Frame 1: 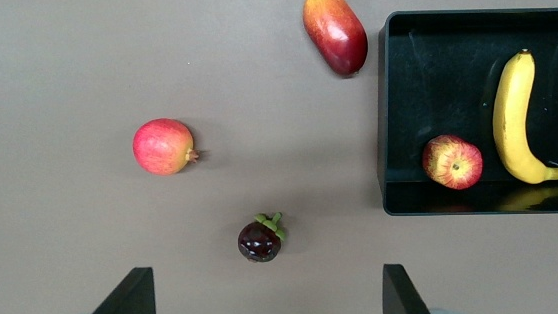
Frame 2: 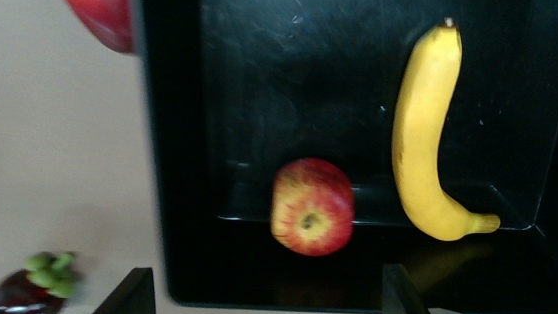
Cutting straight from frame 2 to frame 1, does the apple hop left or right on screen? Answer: Right.
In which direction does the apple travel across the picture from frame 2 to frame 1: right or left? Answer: Right.
